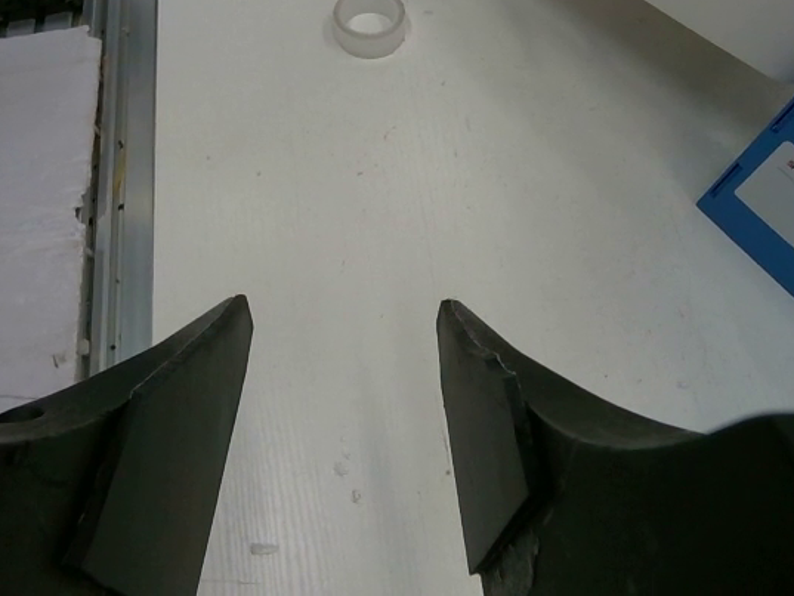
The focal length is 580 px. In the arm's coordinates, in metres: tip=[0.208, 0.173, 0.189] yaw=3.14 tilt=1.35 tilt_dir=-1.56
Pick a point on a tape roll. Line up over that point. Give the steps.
Tape roll: pixel (368, 19)
Going straight down, the gripper lands at: (368, 427)
Gap right in the image ≈ -0.001 m
Gap up in the image ≈ 0.286 m
Image right, in the arm's axes = (cos(yaw), sin(yaw)) = (cos(3.14), sin(3.14)) = (-1.000, 0.002)
Image up, in the arm's axes = (-sin(yaw), cos(yaw)) = (-0.002, -1.000)
Move = gap right × image right + gap up × image up = -0.001 × (-1.000, 0.002) + 0.286 × (-0.002, -1.000) = (0.000, -0.286) m
Target = tip + move = (0.208, 0.173) + (0.000, -0.286) = (0.208, -0.113) m
Length of the move = √(0.000² + (-0.286)²) = 0.286 m
Already lined up (within 0.02 m)? 0.286 ≥ 0.02, so no
